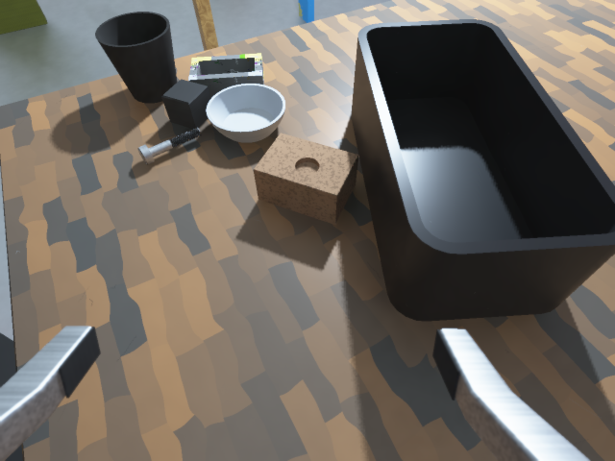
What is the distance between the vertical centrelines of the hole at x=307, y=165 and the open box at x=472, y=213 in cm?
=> approx. 12.7 centimetres
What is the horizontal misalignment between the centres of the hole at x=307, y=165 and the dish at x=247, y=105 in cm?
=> approx. 12.7 centimetres
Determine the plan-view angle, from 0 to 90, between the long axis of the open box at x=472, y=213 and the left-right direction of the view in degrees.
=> approx. 86°
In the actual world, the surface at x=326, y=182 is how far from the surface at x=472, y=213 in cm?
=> approx. 13.5 centimetres
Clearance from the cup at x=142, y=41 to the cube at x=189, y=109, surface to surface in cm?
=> approx. 2.5 centimetres
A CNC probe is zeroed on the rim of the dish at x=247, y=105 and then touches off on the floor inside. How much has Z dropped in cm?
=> approx. 2.3 centimetres
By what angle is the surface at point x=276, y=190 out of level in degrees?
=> approx. 90°
